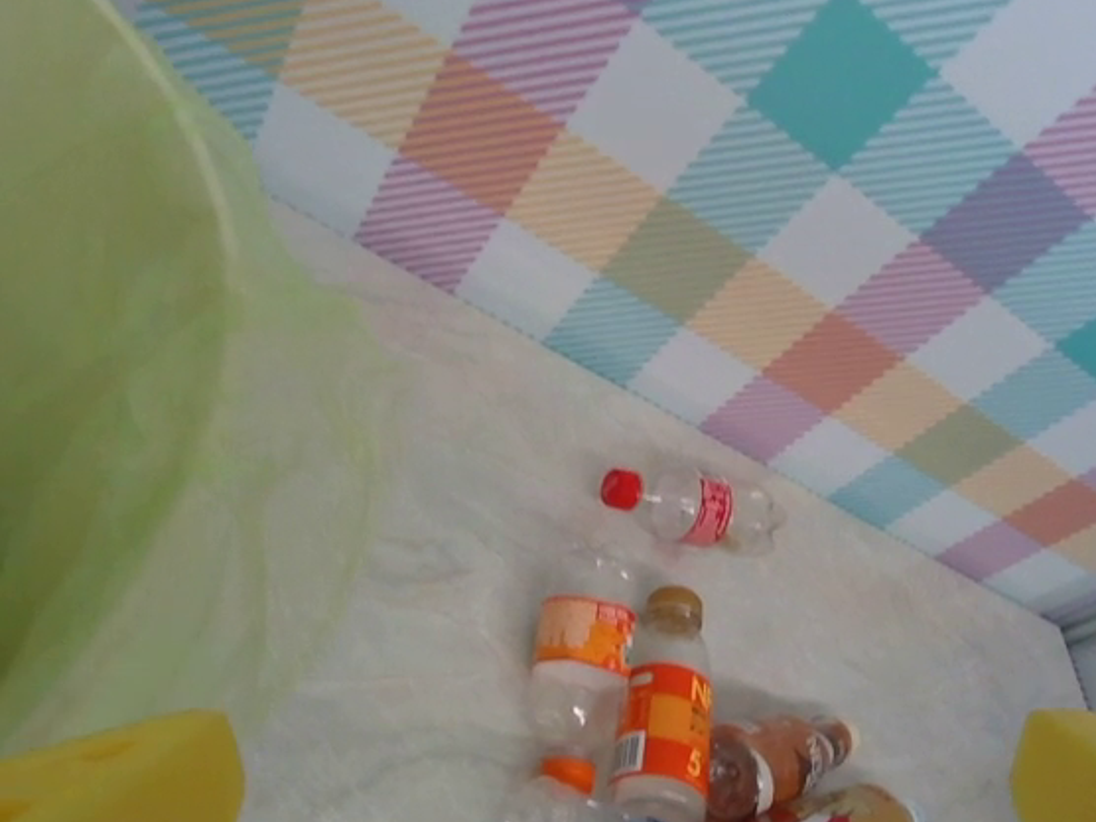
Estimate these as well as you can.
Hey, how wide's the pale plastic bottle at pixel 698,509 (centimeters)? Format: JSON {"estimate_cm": 5.4}
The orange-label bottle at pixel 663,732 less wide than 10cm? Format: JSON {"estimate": true}
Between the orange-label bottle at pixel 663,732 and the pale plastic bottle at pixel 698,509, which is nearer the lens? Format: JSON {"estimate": "orange-label bottle"}
